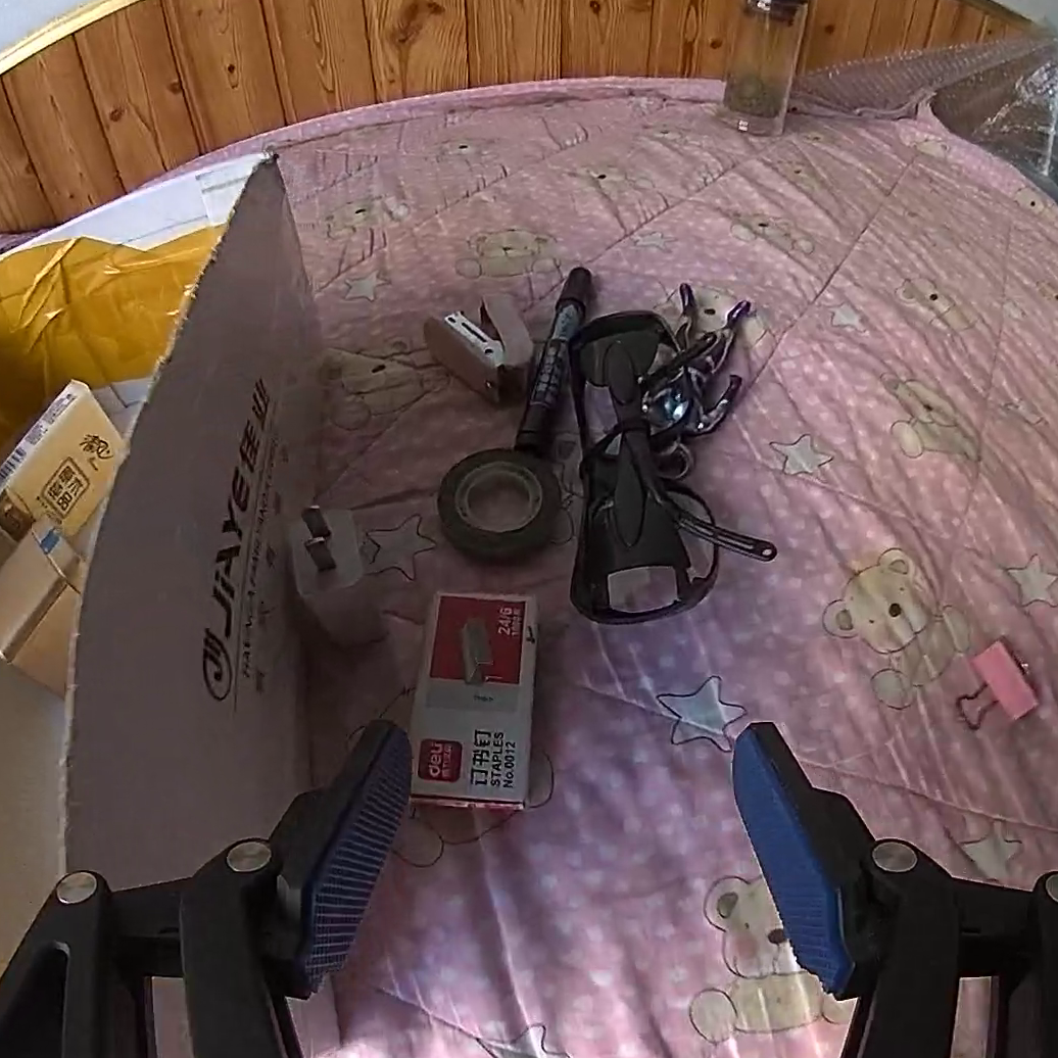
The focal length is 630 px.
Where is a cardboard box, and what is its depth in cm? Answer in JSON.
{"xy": [477, 680], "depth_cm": 19.5}
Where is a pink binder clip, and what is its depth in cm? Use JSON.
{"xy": [1005, 685], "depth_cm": 20.9}
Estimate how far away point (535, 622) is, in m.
0.21
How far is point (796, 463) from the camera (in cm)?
26.2
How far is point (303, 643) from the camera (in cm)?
20.6
